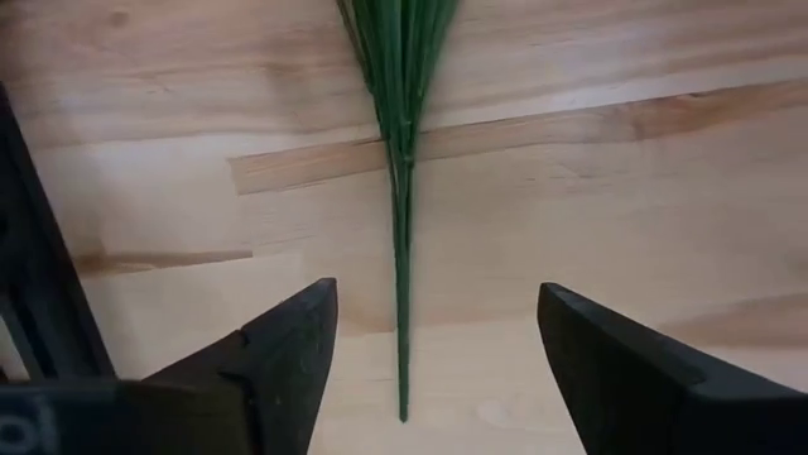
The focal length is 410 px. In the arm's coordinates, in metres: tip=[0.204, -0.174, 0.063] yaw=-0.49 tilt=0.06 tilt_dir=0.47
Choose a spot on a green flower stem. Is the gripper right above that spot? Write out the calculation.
Green flower stem: at (402, 253)
Going straight down, the gripper lands at: (424, 228)
Gap right in the picture ≈ -0.010 m
Gap up in the picture ≈ -0.011 m
Picture right, in the arm's axes = (cos(yaw), sin(yaw)) = (cos(-0.49), sin(-0.49)) = (0.882, -0.471)
Picture up, in the arm's axes = (-sin(yaw), cos(yaw)) = (0.471, 0.882)
Move = gap right × picture right + gap up × picture up = -0.010 × (0.882, -0.471) + (-0.011) × (0.471, 0.882) = (-0.014, -0.005) m
Goal = tip + move = (0.204, -0.174) + (-0.014, -0.005) = (0.190, -0.179) m
Length of the move = √((-0.014)² + (-0.005)²) = 0.015 m
Lined up (within 0.02 m)? 0.015 < 0.02, so yes
